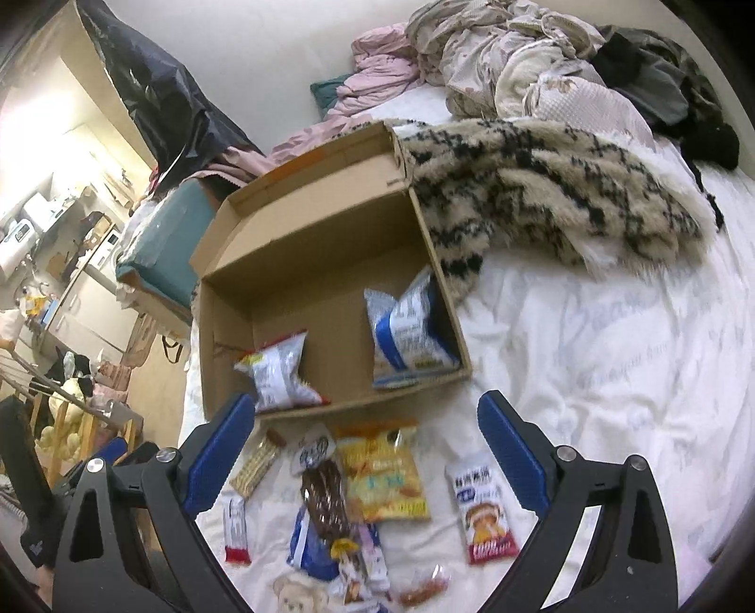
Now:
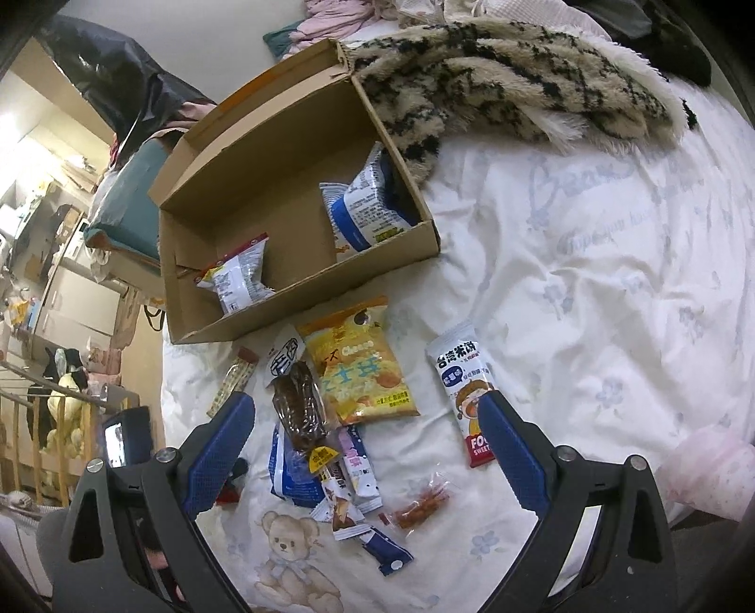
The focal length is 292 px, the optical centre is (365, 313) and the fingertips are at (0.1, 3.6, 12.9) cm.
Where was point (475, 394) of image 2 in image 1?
[483, 513]
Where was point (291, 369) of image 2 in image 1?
[320, 464]
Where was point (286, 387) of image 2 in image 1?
[314, 480]
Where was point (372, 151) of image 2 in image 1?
[421, 273]
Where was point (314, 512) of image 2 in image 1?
[327, 586]
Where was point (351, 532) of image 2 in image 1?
[359, 605]
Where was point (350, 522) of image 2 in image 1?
[360, 599]
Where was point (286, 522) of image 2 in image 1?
[297, 588]
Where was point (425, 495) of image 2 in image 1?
[427, 583]
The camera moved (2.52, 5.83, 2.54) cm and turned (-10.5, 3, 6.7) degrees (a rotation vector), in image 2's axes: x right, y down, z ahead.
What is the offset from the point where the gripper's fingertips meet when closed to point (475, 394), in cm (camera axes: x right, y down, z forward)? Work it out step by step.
In image 1: (483, 513)
Lens distortion: too large to triangulate
Depth ≈ 18.9 cm
Right of the camera ≈ 7.8 cm
Down from the camera ≈ 5.7 cm
Offset = (right, down, depth) - fingertips = (7.8, 5.7, 18.9) - (0.1, 3.6, 12.9) = (7.7, 2.1, 6.0) cm
Between the fingers? no
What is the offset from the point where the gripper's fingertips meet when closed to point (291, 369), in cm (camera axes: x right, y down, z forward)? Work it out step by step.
In image 1: (320, 464)
Lens distortion: too large to triangulate
Depth ≈ 27.7 cm
Right of the camera ≈ -7.3 cm
Down from the camera ≈ 5.6 cm
Offset = (right, down, depth) - fingertips = (-7.3, 5.6, 27.7) - (0.1, 3.6, 12.9) = (-7.4, 2.0, 14.8) cm
Between the fingers? no
